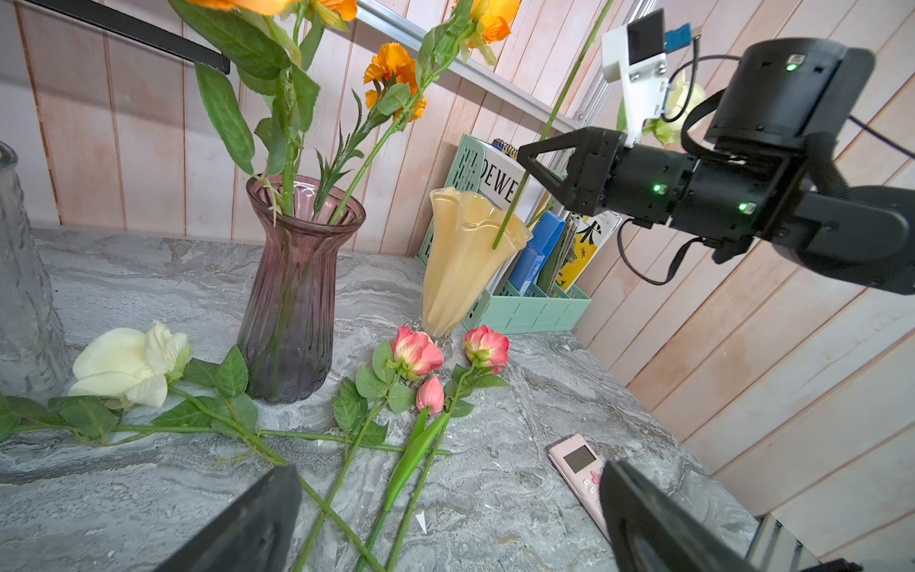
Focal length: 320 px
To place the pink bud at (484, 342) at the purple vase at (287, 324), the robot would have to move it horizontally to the left in the image.
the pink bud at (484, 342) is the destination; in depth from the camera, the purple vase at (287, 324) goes farther
